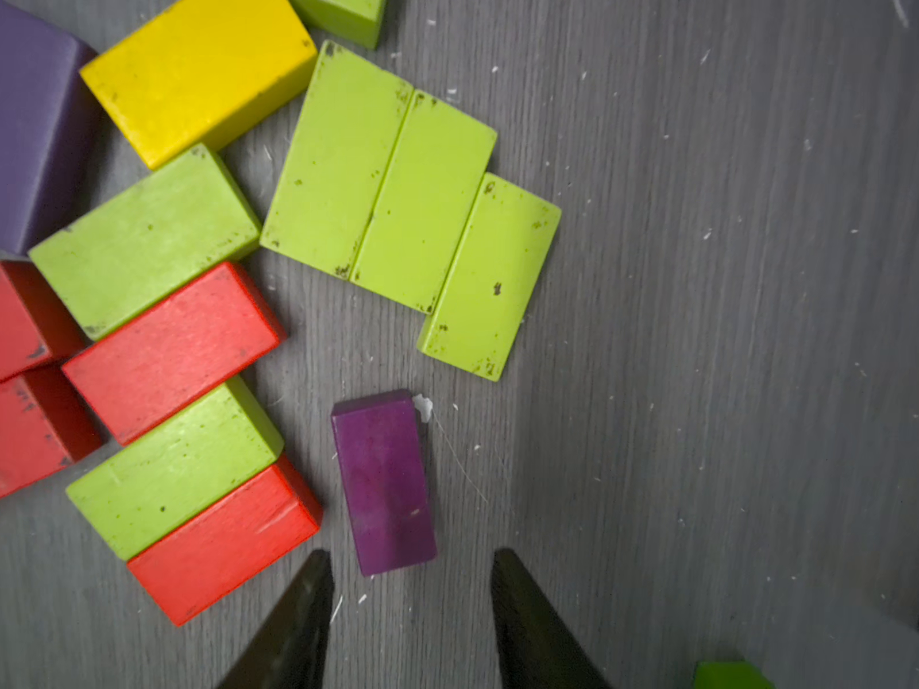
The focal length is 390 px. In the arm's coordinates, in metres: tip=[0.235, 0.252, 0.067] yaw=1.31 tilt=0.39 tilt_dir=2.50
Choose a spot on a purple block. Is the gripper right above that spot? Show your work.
Purple block: pixel (375, 429)
Going straight down, the gripper lands at: (405, 489)
Offset right in the picture ≈ -0.011 m
Offset up in the picture ≈ 0.021 m
Picture right, in the arm's axes = (cos(yaw), sin(yaw)) = (cos(1.31), sin(1.31)) = (0.258, 0.966)
Picture up, in the arm's axes = (-sin(yaw), cos(yaw)) = (-0.966, 0.258)
Move = offset right × picture right + offset up × picture up = -0.011 × (0.258, 0.966) + 0.021 × (-0.966, 0.258) = (-0.023, -0.005) m
New position = tip + move = (0.235, 0.252) + (-0.023, -0.005) = (0.212, 0.247) m
Length of the move = √((-0.023)² + (-0.005)²) = 0.024 m
Lined up (within 0.02 m)? 0.024 ≥ 0.02, so no
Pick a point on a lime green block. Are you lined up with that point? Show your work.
Lime green block: pixel (180, 223)
Going straight down, the gripper lands at: (405, 489)
Offset right in the picture ≈ -0.068 m
Offset up in the picture ≈ 0.082 m
Picture right, in the arm's axes = (cos(yaw), sin(yaw)) = (cos(1.31), sin(1.31)) = (0.258, 0.966)
Picture up, in the arm's axes = (-sin(yaw), cos(yaw)) = (-0.966, 0.258)
Move = offset right × picture right + offset up × picture up = -0.068 × (0.258, 0.966) + 0.082 × (-0.966, 0.258) = (-0.097, -0.045) m
New position = tip + move = (0.235, 0.252) + (-0.097, -0.045) = (0.138, 0.207) m
Length of the move = √((-0.097)² + (-0.045)²) = 0.107 m
Lined up (within 0.02 m)? 0.107 ≥ 0.02, so no
